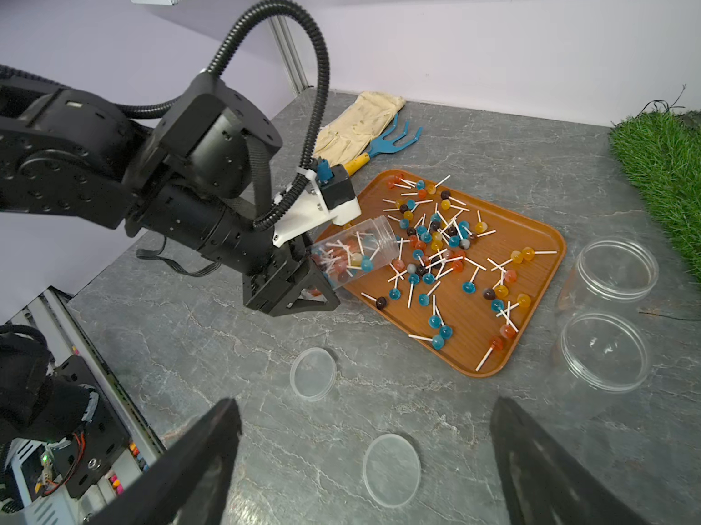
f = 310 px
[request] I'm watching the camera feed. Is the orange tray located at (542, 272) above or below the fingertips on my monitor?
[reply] In the picture, the orange tray located at (542, 272) is above the fingertips.
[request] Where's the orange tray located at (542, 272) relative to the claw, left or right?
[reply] Right!
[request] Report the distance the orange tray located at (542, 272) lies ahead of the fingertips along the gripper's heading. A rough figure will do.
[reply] Close to 27 centimeters.
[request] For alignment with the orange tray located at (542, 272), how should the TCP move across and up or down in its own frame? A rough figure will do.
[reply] You'd move 22 centimeters to the right and 11 centimeters down.
